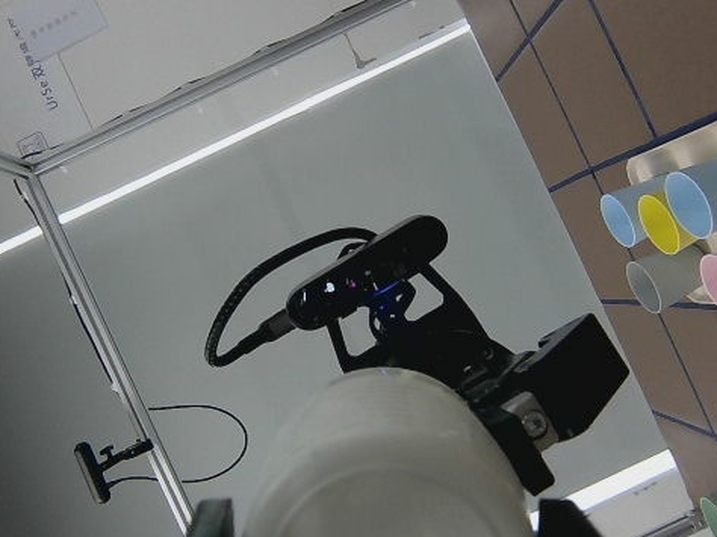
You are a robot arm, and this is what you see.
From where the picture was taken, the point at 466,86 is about two hundred fifty-six centimetres away.
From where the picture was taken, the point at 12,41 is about two hundred fifty centimetres away.
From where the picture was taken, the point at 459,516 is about fifteen centimetres away.
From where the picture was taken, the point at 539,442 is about twenty-five centimetres away.
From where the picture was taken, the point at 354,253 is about thirty-four centimetres away.
